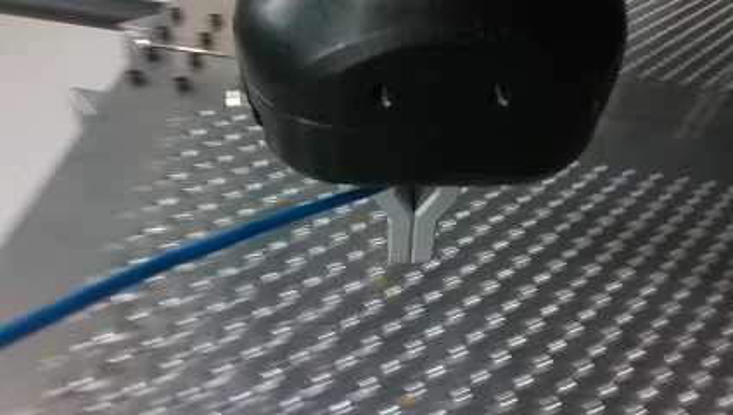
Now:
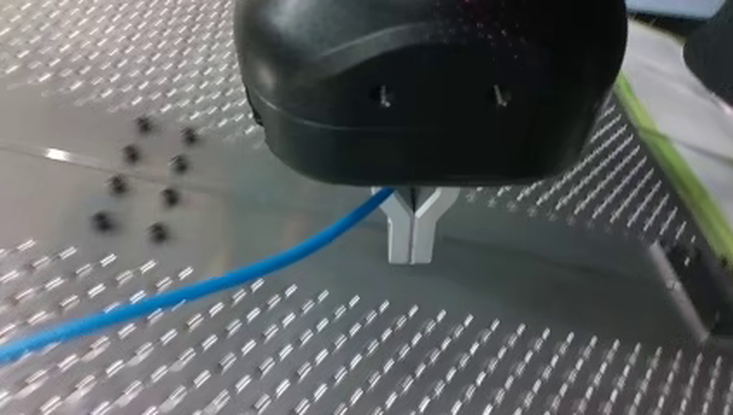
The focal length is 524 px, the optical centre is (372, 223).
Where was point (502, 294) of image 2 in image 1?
out of view
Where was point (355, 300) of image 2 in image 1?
[711, 182]
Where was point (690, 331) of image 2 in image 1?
out of view
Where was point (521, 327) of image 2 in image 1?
out of view
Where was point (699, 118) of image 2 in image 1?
out of view
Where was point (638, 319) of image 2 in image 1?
out of view
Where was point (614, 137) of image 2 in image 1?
out of view
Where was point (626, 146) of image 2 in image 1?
out of view
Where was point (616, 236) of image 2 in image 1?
out of view
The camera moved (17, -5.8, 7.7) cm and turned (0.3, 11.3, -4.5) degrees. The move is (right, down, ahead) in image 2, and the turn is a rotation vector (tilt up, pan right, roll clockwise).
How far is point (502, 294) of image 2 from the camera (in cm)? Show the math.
Match in image 1: out of view, so can't triangulate
Depth ≈ 37.3 cm
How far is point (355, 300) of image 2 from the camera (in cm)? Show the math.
Match in image 1: (711, 182)
Lens distortion: small
With the camera's turn undone = (711, 182) rotated by (-0.3, -11.3, 4.5) degrees = (581, 209)
Shift in x = 581 - 355 = 226 px
Pixels from centre = 581 - 372 = 209 px
Depth = (focal length * move right - pixels from centre * move ahead) / shift = (524 * 17 - 209 * 7.7) / 226 = (8908 - 1609.3) / 226 = 7298.7 / 226 = 32.3 cm
